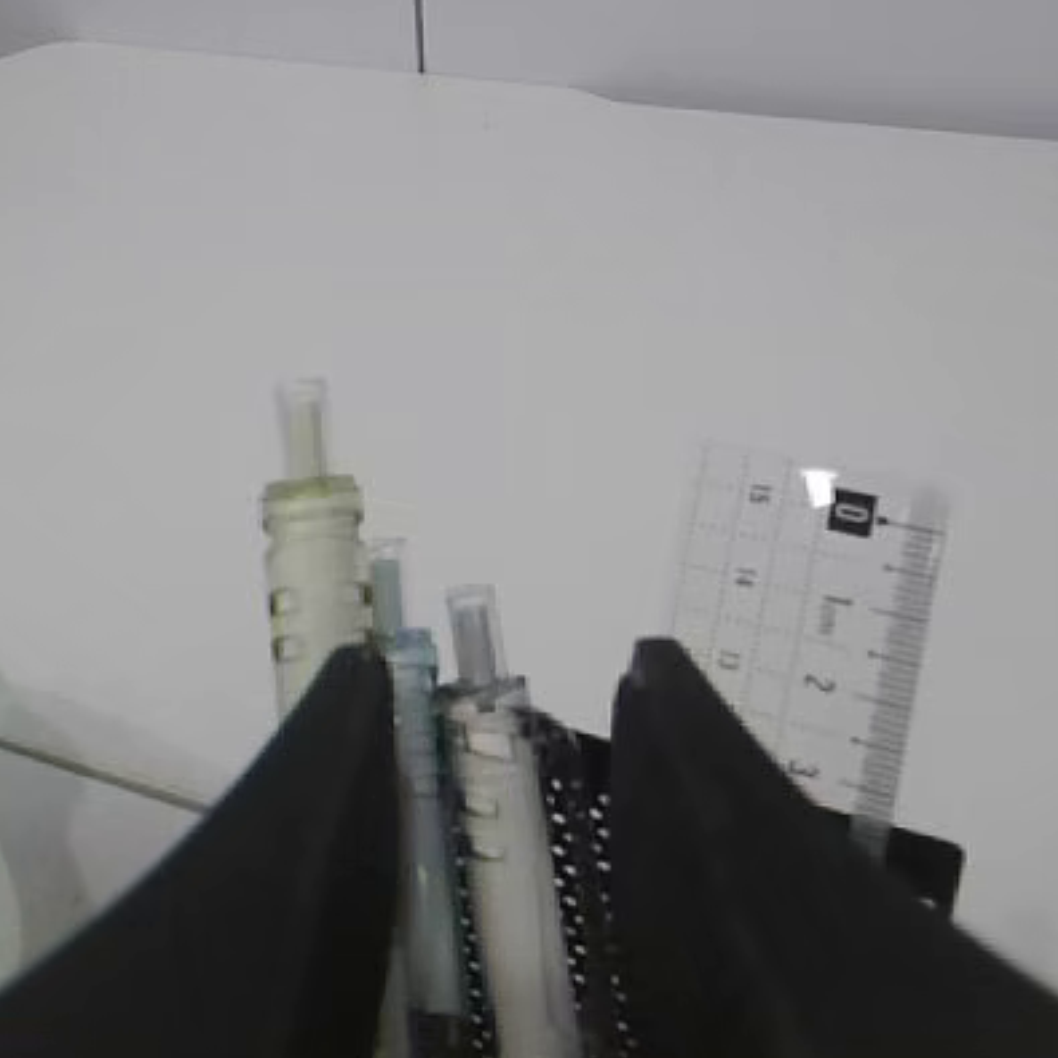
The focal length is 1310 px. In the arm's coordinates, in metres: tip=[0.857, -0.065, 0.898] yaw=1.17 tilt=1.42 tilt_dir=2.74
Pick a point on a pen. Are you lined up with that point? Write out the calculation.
Pen: at (512, 847)
Spot straight below the gripper: (503, 1018)
Offset right in the image ≈ 0.002 m
Offset up in the image ≈ 0.012 m
Image right, in the arm's axes = (cos(yaw), sin(yaw)) = (cos(1.17), sin(1.17)) = (0.390, 0.921)
Image up, in the arm's axes = (-sin(yaw), cos(yaw)) = (-0.921, 0.390)
Move = offset right × image right + offset up × image up = 0.002 × (0.390, 0.921) + 0.012 × (-0.921, 0.390) = (-0.010, 0.007) m
Target = tip + move = (0.857, -0.065) + (-0.010, 0.007) = (0.847, -0.058) m
Distance to move = √((-0.010)² + 0.007²) = 0.012 m
Lined up (within 0.02 m)? 0.012 < 0.02, so yes
